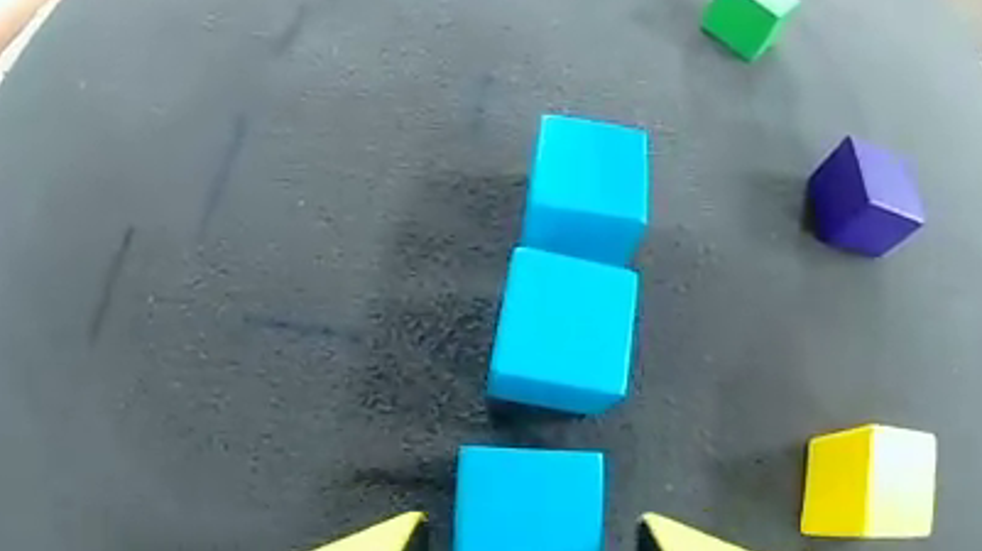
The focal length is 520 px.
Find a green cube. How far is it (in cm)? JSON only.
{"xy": [748, 11], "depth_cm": 17.5}
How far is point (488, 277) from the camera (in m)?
0.147
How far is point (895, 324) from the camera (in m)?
0.162
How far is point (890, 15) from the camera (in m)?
0.247
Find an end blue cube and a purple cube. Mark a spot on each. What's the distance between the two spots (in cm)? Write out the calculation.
End blue cube: pixel (591, 162), depth ~ 12.9 cm
Purple cube: pixel (863, 192), depth ~ 14.2 cm
Difference in the image plane ~ 9.5 cm
Depth difference = 14.2 - 12.9 = 1.3 cm
Straight-line distance = sqrt(difference in the image plane**2 + depth difference**2) = sqrt(9.5**2 + 1.3**2) = 9.6 cm
